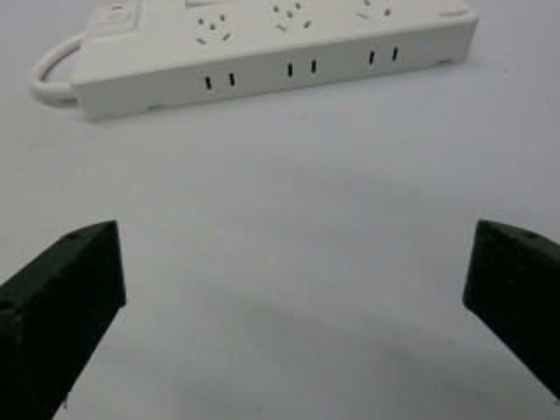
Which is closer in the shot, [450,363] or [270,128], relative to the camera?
[450,363]

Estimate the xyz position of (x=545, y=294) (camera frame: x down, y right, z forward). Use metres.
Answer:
(0.016, 0.051, 0.076)

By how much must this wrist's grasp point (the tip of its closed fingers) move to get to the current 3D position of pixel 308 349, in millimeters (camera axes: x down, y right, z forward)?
(38, 7, 10)

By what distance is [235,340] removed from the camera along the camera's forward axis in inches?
4.93

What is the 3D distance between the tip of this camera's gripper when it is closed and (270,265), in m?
0.034

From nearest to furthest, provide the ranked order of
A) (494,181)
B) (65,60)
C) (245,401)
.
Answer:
1. (245,401)
2. (494,181)
3. (65,60)

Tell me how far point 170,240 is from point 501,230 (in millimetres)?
114

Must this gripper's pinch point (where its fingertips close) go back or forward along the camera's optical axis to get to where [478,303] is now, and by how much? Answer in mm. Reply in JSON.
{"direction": "back", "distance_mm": 20}

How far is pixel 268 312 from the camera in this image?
13.1 cm

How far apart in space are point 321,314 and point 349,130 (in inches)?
3.75

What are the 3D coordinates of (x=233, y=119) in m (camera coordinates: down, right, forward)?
(-0.047, -0.024, 0.197)

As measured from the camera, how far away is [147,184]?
0.563 feet

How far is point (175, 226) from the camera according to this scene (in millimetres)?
156

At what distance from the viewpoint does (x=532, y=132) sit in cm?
17.9

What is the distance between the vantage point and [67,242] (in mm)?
76

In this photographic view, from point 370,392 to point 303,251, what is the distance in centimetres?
5.3

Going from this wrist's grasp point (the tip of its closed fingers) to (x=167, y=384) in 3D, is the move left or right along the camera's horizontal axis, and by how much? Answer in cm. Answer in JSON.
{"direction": "left", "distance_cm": 3.8}

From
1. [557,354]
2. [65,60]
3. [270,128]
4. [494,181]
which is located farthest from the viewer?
[65,60]

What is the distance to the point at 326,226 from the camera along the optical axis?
0.500 feet

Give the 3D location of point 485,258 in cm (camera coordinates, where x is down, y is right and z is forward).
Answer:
(1.1, 4.7, 9.0)

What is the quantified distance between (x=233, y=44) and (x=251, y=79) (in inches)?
0.77

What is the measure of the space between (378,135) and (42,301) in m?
0.158

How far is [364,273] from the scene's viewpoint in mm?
138

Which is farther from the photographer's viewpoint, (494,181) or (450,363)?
(494,181)

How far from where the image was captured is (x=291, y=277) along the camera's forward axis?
0.139 meters

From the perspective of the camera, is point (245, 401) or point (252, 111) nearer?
point (245, 401)
